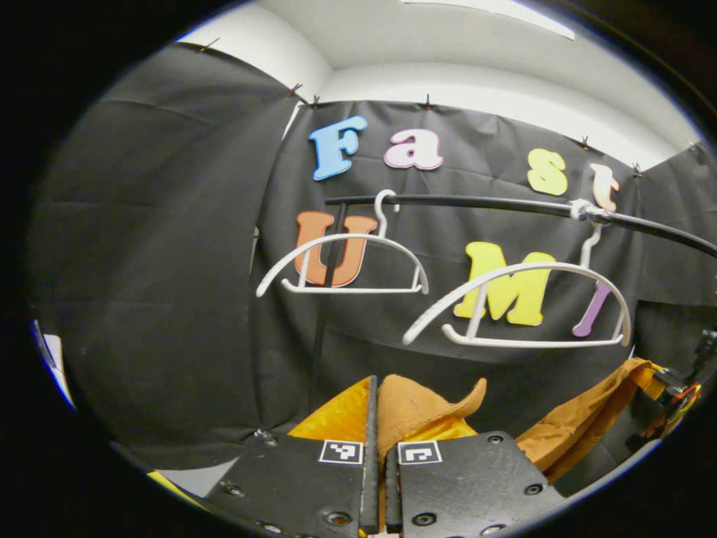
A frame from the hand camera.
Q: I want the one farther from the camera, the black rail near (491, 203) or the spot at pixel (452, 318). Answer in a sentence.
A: Of the black rail near (491, 203) and the spot at pixel (452, 318), the one sitting further away is the spot at pixel (452, 318).
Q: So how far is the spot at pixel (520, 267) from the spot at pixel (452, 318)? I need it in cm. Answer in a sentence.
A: A string stretched from the spot at pixel (520, 267) to the spot at pixel (452, 318) would measure 61.8 cm.
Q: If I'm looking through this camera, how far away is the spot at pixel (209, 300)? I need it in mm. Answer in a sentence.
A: The spot at pixel (209, 300) has a depth from the camera of 770 mm.
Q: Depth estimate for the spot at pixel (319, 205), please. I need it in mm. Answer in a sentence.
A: Looking through the camera, the spot at pixel (319, 205) is about 952 mm away.
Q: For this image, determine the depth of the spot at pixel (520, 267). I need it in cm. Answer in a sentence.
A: The distance between the lens and the spot at pixel (520, 267) is 17.8 cm.
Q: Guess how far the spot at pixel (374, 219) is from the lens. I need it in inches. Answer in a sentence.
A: The z-distance from the camera to the spot at pixel (374, 219) is 33.9 in.
